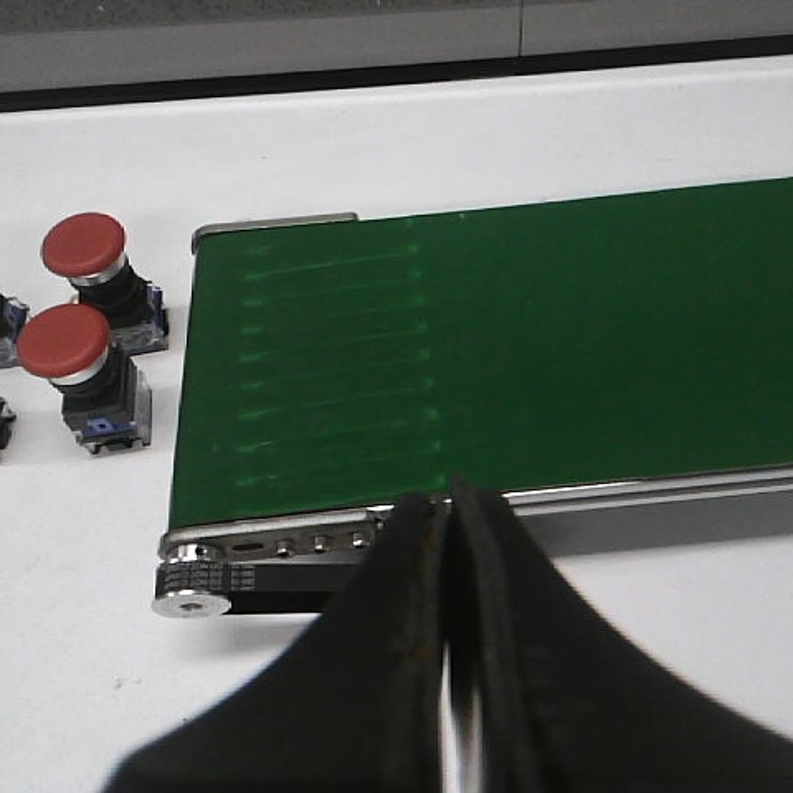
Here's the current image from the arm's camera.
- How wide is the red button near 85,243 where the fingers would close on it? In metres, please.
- I'd put it at 0.037 m.
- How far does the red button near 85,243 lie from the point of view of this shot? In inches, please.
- It's 14.9 in away.
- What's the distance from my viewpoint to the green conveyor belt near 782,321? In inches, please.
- About 13.8 in.
